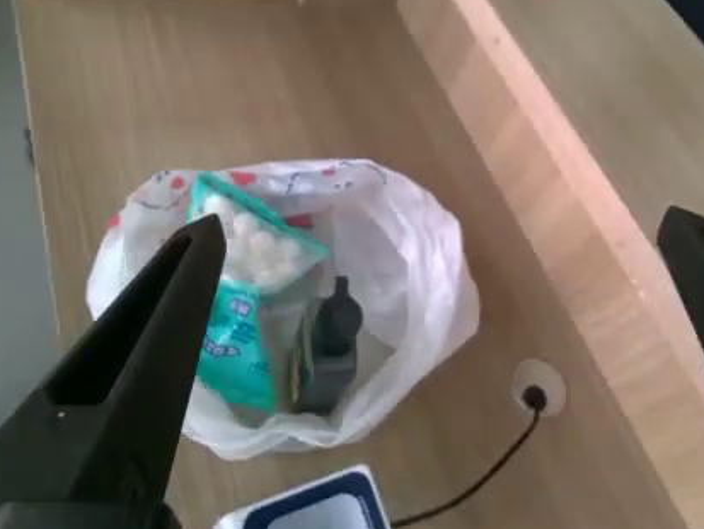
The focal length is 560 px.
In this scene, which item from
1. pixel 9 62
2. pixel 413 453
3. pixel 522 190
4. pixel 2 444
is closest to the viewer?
pixel 2 444

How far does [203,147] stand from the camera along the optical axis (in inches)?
23.65

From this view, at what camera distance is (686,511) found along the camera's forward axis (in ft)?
1.56

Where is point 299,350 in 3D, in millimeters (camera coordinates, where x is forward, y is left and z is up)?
(444, 41, -68)

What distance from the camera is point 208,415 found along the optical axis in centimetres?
40.9

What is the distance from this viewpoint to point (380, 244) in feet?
1.83

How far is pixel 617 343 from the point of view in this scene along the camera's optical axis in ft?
1.69

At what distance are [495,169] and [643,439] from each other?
32.7 cm

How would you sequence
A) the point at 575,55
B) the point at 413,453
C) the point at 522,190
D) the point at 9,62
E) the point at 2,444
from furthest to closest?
1. the point at 9,62
2. the point at 522,190
3. the point at 413,453
4. the point at 575,55
5. the point at 2,444

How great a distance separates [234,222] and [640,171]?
0.33m

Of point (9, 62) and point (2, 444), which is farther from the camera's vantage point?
point (9, 62)

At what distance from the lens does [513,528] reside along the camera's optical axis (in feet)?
1.52

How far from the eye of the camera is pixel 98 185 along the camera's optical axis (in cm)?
55.7

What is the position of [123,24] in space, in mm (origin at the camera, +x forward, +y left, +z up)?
(673, 267, 282)

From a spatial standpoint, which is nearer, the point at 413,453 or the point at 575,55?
the point at 575,55

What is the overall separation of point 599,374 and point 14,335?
115.7 cm

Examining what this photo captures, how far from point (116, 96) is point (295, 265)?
29.4 centimetres

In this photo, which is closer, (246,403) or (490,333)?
(246,403)

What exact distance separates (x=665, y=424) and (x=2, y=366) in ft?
3.95

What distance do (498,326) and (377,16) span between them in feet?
1.54

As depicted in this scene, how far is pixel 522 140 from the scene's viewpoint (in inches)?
23.20

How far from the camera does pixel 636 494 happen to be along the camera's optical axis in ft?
1.61

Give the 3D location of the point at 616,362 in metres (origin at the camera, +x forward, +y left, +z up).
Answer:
(0.519, -0.255, -0.095)
